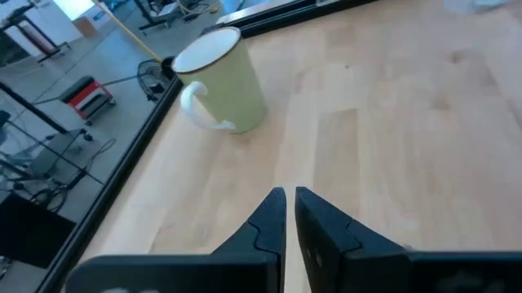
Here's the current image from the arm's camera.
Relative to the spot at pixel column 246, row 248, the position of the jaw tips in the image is higher.
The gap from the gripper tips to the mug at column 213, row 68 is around 0.229 metres.
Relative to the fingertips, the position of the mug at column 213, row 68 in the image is higher.
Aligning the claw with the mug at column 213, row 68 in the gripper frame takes 0.067 metres to the left and 0.039 metres up.
